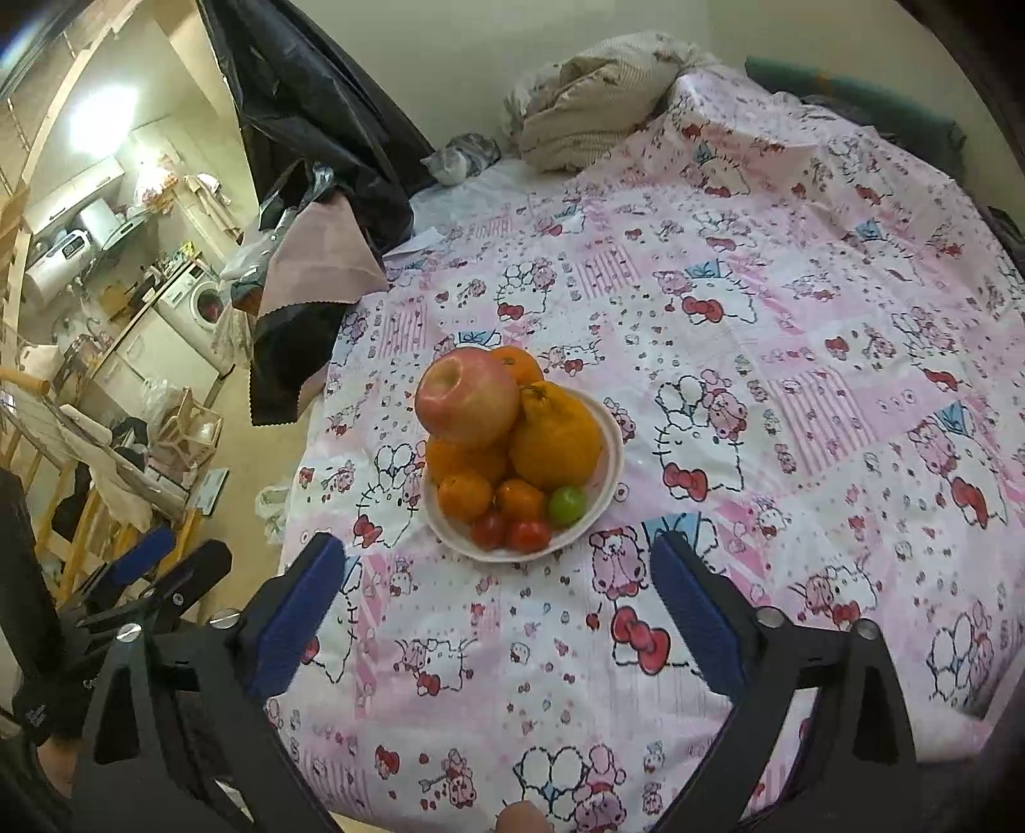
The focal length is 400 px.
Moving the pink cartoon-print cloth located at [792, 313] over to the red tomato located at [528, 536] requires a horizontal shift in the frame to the left.
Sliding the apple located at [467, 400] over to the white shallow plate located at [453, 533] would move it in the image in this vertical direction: down.
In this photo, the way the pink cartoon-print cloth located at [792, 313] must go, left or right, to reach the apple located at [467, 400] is left.
